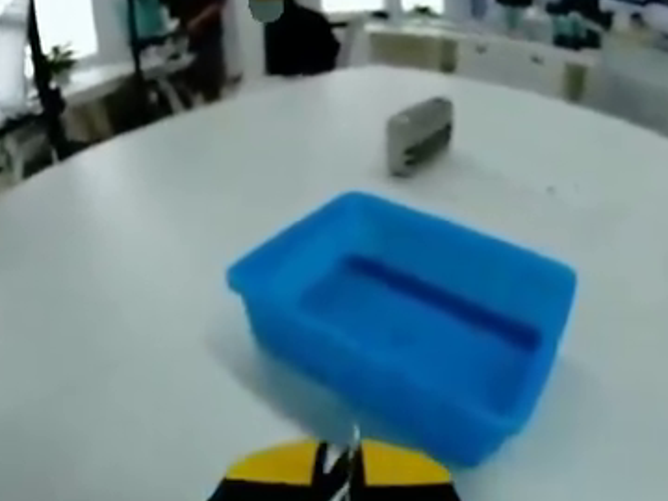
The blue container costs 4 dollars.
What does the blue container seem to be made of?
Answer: It seems to be made of plastic.
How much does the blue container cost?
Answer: The blue container costs 4 dollars.
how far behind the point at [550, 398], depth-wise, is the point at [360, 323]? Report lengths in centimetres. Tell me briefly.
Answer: Just about 5.6 centimetres.
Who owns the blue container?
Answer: Can't tell from the photo.
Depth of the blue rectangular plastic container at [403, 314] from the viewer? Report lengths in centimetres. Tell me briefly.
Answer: It's 25.1 centimetres away.
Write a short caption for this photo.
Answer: Empty blue bin on a white table
